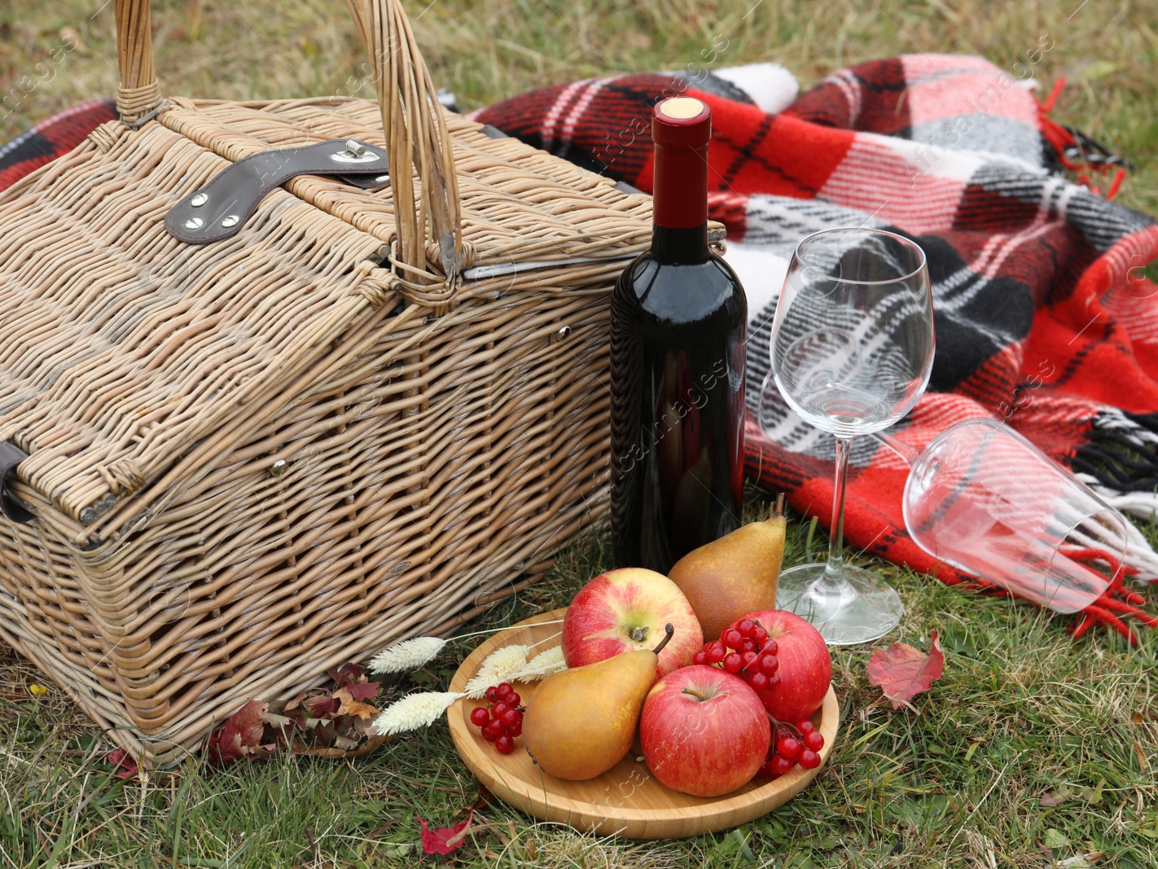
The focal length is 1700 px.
From the camera's point of view, is the fruit on wooden plate @ (590, 713) or the plaid blanket @ (987, 263) farther away?

The plaid blanket lies farther out.

Estimate the true distance between the red apple @ (629, 619) and the wooden plate @ (618, 784). Use cm.

It's about 8.8 centimetres.

Between the spot at (668, 239) and the fruit on wooden plate @ (590, 713), what's the distance (cm)?

Roughly 25.8 centimetres in a straight line.

need distance the plaid blanket @ (987, 263) to the wine bottle @ (677, 366)
Use cm.

I get 41.2 centimetres.

Is the spot at (857, 546) in excess of 70 centimetres from the lens?

yes

